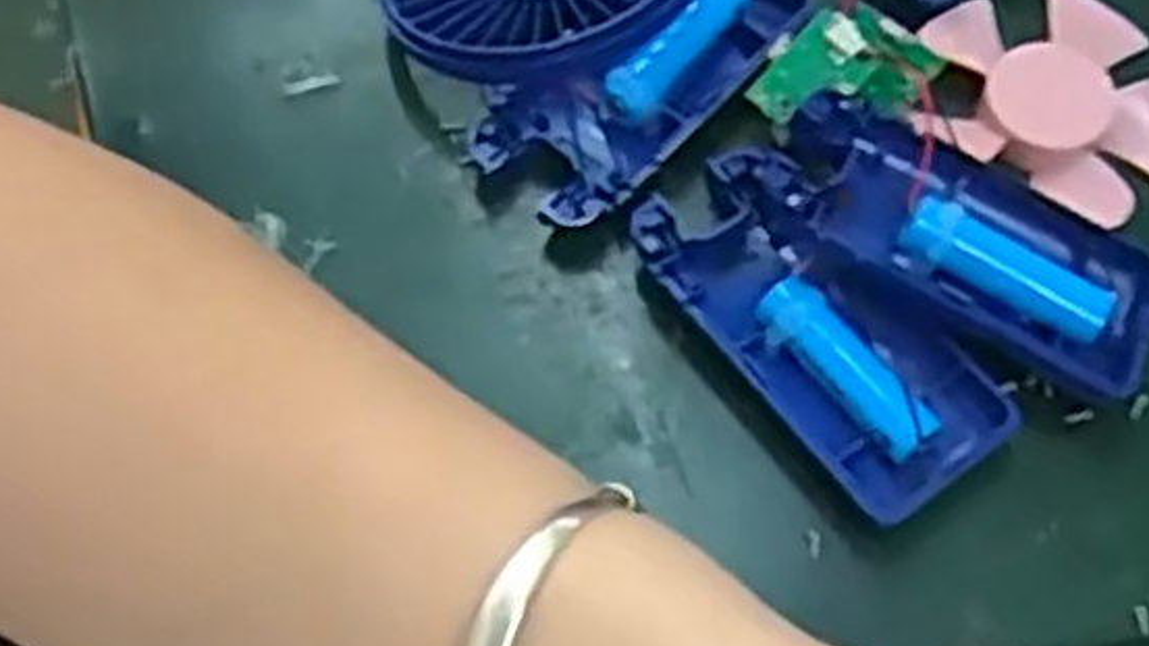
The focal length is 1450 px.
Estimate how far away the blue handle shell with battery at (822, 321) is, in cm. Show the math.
Opposite edges: (652, 196), (933, 501)
Physical span ≈ 9.8 cm
Span in the image = √((933 − 652)² + (501 − 196)²) = 415 px
Depth = focal length × physical span ÷ span in the image = 1450 × 9.8 ÷ 415 = 34.2 cm
